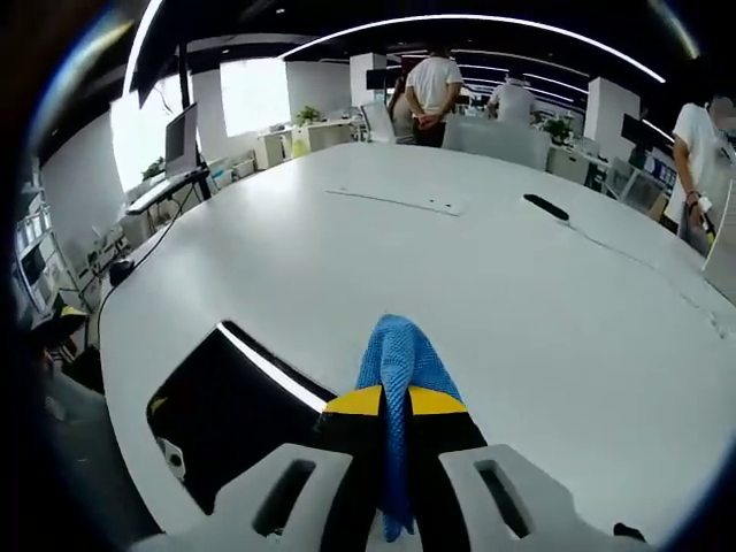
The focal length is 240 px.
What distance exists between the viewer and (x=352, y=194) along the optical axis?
0.474 meters

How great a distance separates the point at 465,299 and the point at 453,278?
0.033 meters

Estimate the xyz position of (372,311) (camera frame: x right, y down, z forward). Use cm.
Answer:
(-0.9, 3.1, 23.1)

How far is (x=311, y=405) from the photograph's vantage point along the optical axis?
6.14 inches

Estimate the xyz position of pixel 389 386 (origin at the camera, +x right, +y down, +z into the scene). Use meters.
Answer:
(0.004, 0.048, 0.100)

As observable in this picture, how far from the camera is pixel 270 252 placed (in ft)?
1.064

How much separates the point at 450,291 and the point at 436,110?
5.493ft

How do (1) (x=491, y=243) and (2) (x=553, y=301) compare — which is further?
(1) (x=491, y=243)

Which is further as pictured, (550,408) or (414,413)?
(550,408)

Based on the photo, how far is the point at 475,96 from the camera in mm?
4454

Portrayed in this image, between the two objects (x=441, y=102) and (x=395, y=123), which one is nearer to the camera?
(x=441, y=102)

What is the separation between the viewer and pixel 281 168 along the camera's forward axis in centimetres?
77.1

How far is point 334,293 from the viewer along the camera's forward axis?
0.252m

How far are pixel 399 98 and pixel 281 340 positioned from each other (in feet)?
7.355

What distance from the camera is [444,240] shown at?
0.322 metres

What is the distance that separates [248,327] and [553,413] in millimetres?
291

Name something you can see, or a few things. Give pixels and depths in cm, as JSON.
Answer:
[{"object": "cleaning cloth", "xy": [397, 369], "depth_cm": 10.9}]

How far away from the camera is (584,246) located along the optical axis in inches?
12.03
